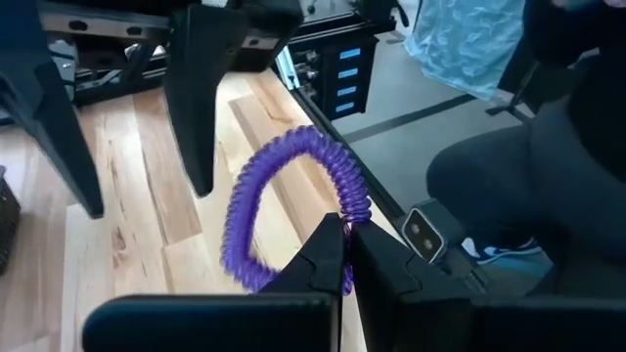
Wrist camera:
Which one's further back, the spot at (604, 236) or the spot at (207, 38)?
The spot at (604, 236) lies farther out.

How do the spot at (343, 39) and the spot at (299, 183) compare, which is closer to the camera?
The spot at (299, 183) is the nearer one.

Is the spot at (467, 120) less than 300 centimetres from the camera? Return a boolean.
true

Depth comparison between the spot at (148, 146) and the spot at (301, 41): which is farther?
Farther: the spot at (301, 41)

I'd like to know the distance between the spot at (299, 183) and the spot at (301, 41).
Somewhere around 32.1 centimetres.

